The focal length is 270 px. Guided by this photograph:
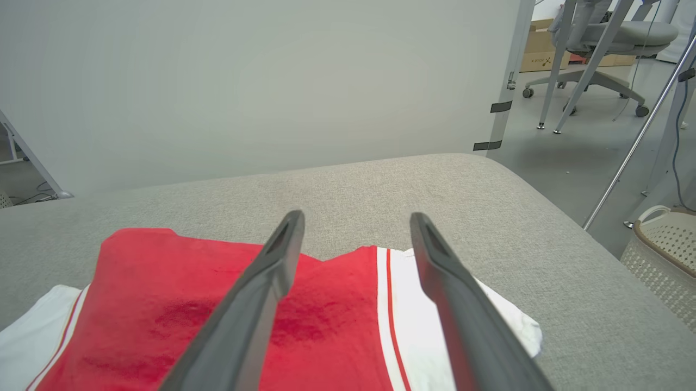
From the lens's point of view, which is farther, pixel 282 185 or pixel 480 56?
pixel 480 56

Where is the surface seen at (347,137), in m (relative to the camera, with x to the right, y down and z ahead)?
(0.002, -0.134, 0.628)

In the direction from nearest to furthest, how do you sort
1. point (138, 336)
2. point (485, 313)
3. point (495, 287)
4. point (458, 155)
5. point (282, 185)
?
1. point (485, 313)
2. point (138, 336)
3. point (495, 287)
4. point (282, 185)
5. point (458, 155)

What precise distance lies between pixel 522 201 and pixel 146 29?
2.365ft

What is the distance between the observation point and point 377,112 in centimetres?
59.3

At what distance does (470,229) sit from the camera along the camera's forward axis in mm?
301

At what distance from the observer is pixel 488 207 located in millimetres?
335

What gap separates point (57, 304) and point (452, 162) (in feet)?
1.753

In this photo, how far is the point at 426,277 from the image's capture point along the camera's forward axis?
8.5 centimetres

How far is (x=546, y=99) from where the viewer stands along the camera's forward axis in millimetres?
1486

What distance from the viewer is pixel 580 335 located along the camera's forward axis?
199mm

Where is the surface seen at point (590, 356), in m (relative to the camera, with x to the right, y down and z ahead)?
(0.180, 0.120, 0.187)

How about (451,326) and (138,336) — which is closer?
(451,326)

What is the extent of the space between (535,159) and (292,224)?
58.78 inches

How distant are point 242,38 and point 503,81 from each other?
53.9 cm

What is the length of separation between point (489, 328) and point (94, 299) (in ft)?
0.894

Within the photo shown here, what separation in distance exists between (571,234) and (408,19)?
1.457 feet

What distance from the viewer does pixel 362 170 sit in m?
0.441

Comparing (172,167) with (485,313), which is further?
(172,167)

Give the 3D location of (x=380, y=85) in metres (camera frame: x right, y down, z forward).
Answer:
(0.071, -0.230, 0.560)

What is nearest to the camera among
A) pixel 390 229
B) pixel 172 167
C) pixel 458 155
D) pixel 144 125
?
pixel 390 229

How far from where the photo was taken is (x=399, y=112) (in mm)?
593

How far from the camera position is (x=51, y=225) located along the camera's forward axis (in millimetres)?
369
